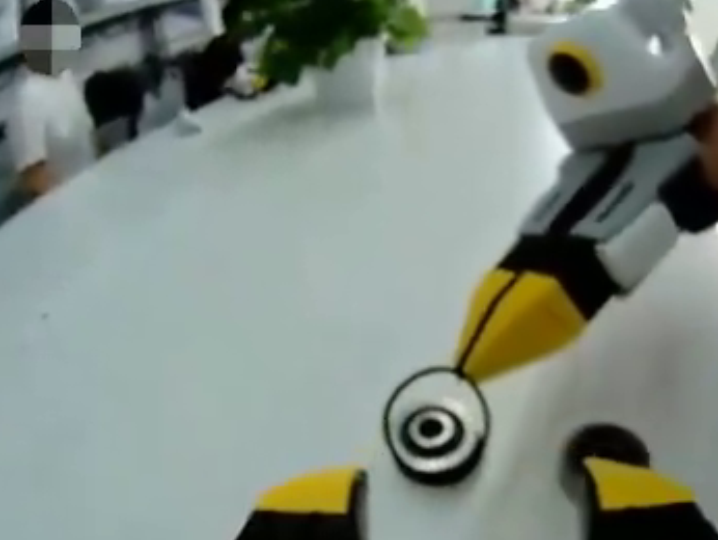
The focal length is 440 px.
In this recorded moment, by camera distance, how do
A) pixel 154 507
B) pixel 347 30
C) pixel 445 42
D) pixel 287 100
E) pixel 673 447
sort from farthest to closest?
pixel 445 42, pixel 287 100, pixel 347 30, pixel 154 507, pixel 673 447

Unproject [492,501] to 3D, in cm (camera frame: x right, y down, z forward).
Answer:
(5.6, 10.7, 17.5)

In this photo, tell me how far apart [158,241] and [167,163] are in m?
0.338

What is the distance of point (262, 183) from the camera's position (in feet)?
1.802

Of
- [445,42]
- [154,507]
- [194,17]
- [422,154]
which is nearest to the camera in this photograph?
[154,507]

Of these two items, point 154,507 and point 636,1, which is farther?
point 154,507

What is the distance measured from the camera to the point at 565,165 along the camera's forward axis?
0.205 m

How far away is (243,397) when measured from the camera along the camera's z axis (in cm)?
26.0

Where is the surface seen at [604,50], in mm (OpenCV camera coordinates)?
(95, -90, 142)

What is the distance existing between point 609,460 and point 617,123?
0.489 ft

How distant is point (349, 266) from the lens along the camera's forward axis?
1.169ft

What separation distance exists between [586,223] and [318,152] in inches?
19.72

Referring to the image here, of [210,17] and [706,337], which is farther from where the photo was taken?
[210,17]

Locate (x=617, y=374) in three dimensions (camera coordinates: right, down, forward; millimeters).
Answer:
(143, 61, 213)

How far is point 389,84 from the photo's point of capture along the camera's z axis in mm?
948

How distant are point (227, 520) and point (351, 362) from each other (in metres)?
0.123

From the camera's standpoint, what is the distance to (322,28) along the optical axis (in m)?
0.684

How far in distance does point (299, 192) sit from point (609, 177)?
1.249 feet

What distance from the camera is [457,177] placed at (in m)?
0.463

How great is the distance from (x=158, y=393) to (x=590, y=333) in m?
0.289

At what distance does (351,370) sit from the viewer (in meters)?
0.263

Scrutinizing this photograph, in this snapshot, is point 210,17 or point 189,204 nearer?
point 189,204

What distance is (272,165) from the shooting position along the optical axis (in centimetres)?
60.4
